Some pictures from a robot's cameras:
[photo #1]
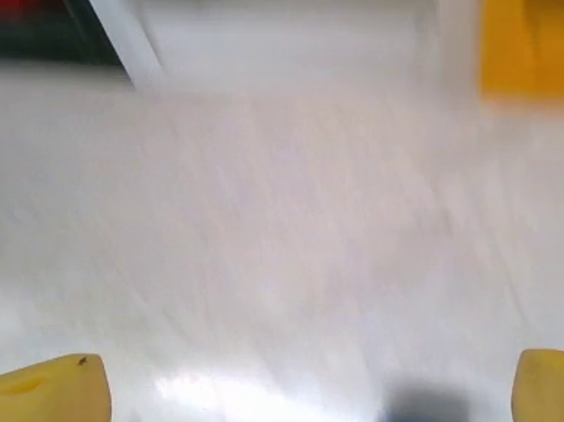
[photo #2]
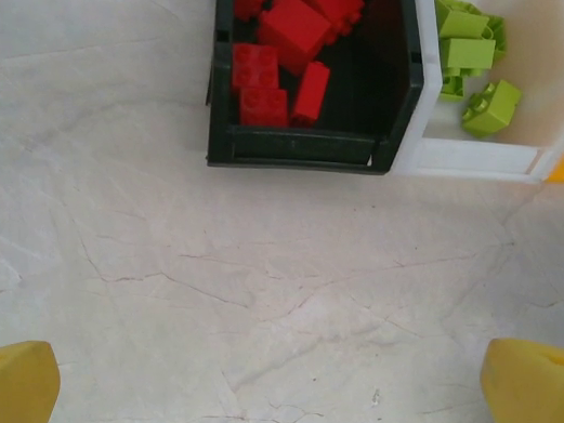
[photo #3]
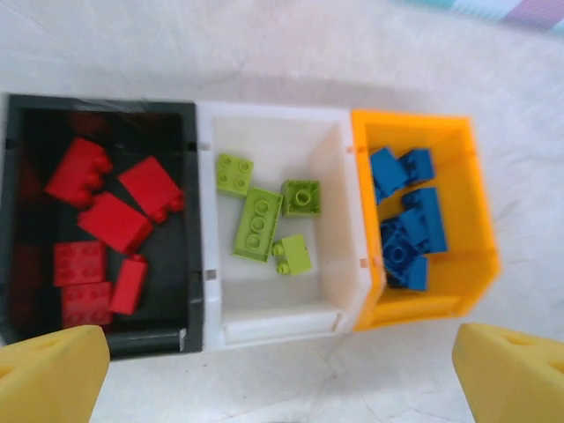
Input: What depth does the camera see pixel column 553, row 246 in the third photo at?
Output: 40.6 cm.
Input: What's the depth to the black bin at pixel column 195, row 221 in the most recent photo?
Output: 23.2 cm.
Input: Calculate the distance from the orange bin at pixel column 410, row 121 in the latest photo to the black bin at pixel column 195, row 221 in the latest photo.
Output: 19.7 cm.
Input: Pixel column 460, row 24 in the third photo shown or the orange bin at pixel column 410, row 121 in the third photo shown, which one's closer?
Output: The orange bin at pixel column 410, row 121 in the third photo shown.
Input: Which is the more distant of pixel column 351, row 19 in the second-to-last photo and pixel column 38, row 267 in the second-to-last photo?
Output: Pixel column 351, row 19 in the second-to-last photo.
